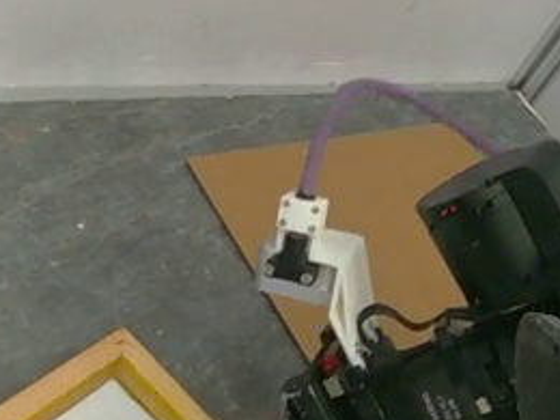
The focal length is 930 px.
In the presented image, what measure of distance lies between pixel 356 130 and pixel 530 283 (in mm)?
463

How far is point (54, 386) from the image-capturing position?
533 mm

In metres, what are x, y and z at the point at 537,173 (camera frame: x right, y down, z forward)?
(0.106, -0.015, 0.388)

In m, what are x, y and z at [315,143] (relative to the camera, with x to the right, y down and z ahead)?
(0.027, -0.052, 0.735)

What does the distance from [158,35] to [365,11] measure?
0.659 ft

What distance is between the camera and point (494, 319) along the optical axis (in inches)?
16.24

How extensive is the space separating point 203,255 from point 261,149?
0.136 meters

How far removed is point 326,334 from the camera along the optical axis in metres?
0.469

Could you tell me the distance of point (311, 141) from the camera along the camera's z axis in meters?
0.810

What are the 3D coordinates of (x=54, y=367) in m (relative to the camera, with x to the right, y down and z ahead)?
(-0.137, 0.096, 0.561)

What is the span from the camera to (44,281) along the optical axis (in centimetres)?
60.0

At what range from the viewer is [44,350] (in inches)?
22.27

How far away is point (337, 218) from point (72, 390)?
0.290 m

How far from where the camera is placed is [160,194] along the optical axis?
695 mm

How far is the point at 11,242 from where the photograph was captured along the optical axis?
609 millimetres

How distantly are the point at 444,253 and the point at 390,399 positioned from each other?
0.073 meters

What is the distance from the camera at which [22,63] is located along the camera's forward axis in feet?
2.326
